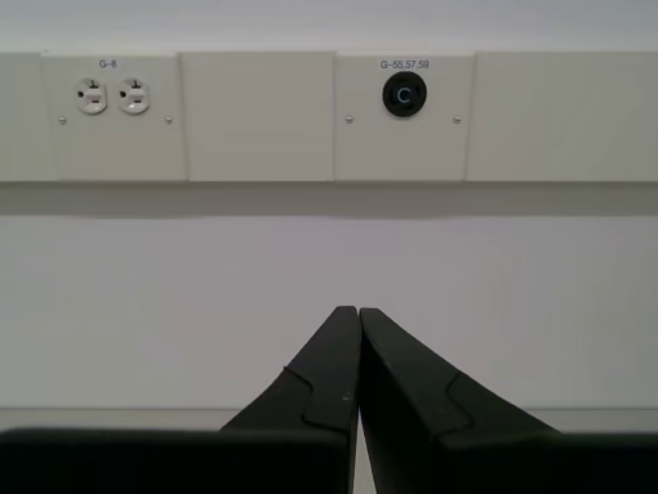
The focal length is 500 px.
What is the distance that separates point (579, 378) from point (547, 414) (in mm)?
59

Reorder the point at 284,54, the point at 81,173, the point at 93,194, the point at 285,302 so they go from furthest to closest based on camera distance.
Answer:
1. the point at 285,302
2. the point at 93,194
3. the point at 81,173
4. the point at 284,54

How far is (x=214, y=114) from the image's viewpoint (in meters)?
0.44

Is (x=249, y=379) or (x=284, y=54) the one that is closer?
(x=284, y=54)

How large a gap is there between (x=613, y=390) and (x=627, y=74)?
0.38 meters

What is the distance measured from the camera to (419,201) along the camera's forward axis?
52.8 cm

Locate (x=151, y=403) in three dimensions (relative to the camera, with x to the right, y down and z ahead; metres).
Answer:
(-0.215, 0.190, 0.606)

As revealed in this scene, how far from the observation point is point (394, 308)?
0.57m

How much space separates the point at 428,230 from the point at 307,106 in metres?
0.19

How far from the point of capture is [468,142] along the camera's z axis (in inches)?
18.29

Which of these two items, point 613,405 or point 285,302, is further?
point 613,405

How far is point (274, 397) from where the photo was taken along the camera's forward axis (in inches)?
2.60

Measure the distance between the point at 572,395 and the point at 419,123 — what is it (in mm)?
406

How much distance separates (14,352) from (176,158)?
32.6 centimetres

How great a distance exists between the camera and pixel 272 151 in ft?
1.50

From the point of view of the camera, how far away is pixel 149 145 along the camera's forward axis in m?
0.45

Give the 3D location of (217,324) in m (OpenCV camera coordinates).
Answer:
(-0.127, 0.088, 0.572)

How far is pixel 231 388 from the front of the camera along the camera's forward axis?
0.60 meters

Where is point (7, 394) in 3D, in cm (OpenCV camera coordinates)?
(-38.8, 17.7, 59.3)

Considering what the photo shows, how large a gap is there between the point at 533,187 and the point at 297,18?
292mm

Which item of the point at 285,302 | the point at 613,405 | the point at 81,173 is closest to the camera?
the point at 81,173

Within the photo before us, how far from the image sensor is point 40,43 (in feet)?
1.46

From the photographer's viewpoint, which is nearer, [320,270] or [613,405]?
[320,270]
